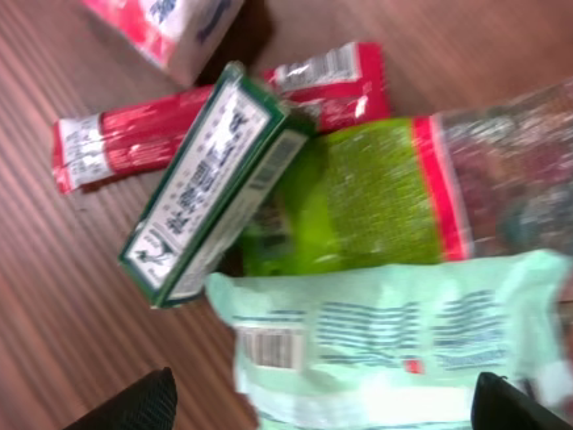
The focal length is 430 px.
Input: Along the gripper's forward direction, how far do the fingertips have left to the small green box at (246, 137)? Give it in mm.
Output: Approx. 76 mm.
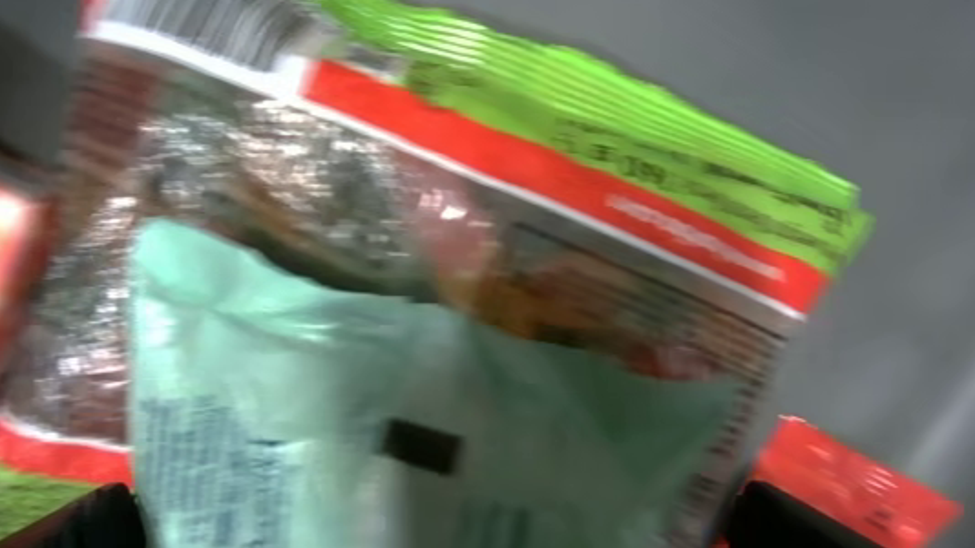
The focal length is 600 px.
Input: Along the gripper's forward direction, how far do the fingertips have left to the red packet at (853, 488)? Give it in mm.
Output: Approx. 22 mm.
